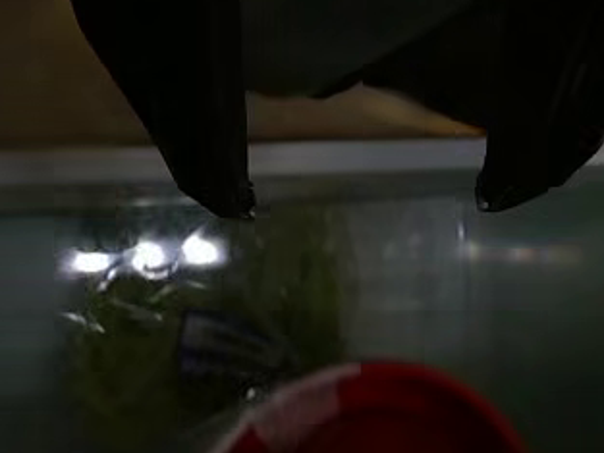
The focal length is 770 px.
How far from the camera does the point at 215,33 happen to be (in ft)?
0.260

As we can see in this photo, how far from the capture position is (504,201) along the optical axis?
0.105 meters

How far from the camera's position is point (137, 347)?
1.531ft

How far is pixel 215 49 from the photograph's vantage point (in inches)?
3.17

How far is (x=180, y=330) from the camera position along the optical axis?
0.471m

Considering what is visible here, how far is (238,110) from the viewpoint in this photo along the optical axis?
0.314 ft
